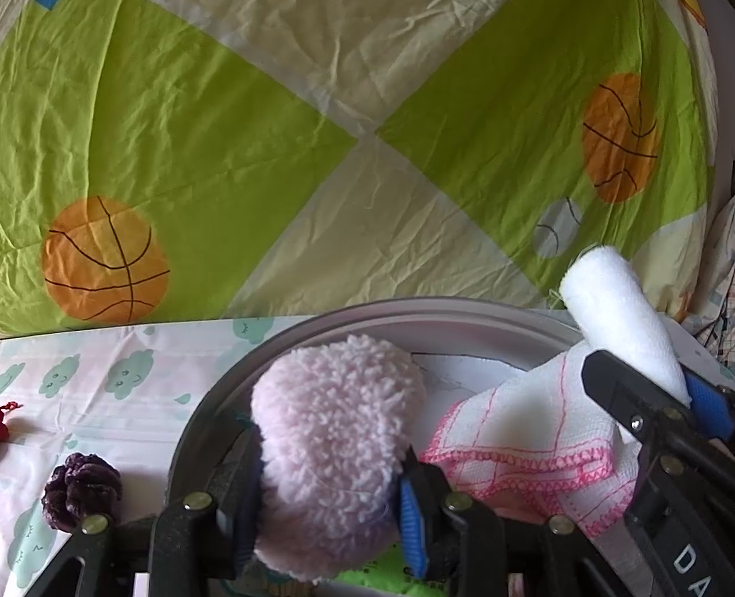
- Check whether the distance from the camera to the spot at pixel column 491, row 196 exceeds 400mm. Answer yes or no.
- no
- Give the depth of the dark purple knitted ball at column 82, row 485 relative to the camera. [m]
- 0.121m or so.
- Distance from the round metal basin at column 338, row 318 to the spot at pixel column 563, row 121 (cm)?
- Close to 30.1cm.
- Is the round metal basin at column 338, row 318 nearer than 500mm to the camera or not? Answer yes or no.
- yes
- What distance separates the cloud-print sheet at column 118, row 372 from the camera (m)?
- The camera is 0.253m from the cloud-print sheet at column 118, row 372.
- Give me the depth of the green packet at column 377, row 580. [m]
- 0.095m or so.
